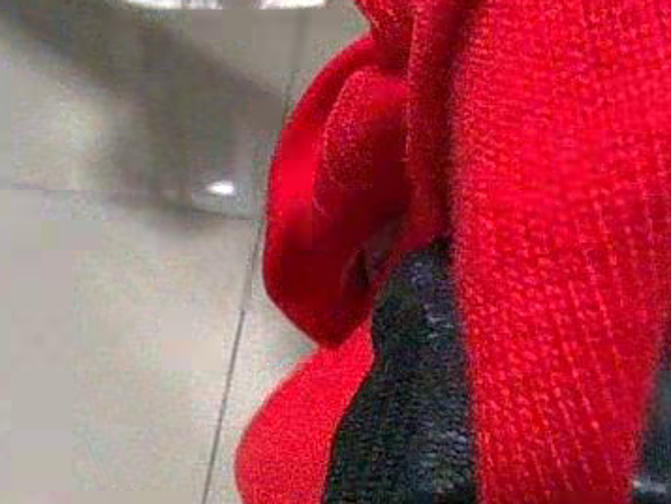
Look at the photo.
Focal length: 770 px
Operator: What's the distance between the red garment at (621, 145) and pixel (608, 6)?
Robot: 0.010 meters.
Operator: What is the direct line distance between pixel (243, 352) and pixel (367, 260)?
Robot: 0.819 meters.
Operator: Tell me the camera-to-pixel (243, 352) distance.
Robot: 0.933 meters.
